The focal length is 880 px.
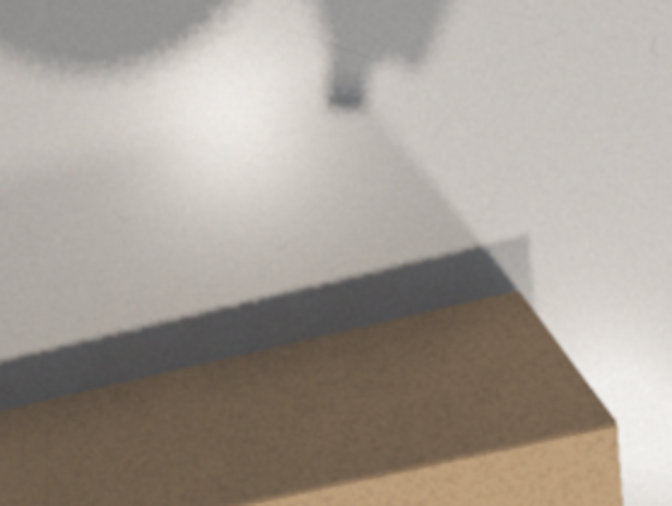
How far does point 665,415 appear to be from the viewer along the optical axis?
0.30 metres

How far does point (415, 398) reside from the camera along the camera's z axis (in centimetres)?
23.4

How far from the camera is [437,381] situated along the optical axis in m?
0.24

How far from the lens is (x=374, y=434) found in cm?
22.4

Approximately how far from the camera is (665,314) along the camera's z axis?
0.28 meters

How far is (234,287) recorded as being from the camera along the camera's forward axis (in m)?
0.26

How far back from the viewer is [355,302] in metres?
0.27
